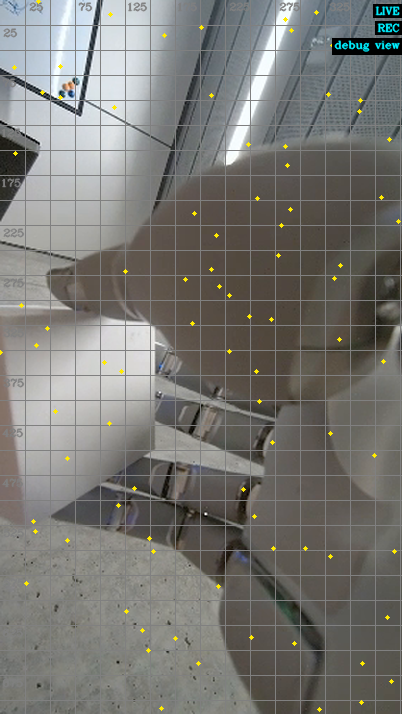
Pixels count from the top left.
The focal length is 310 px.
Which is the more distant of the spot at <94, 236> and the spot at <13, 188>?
The spot at <94, 236>
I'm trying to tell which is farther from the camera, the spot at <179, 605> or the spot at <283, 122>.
The spot at <283, 122>
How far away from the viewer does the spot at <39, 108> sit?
187 cm
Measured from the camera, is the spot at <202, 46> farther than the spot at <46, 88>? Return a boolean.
True
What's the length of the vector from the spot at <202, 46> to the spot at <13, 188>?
201 cm
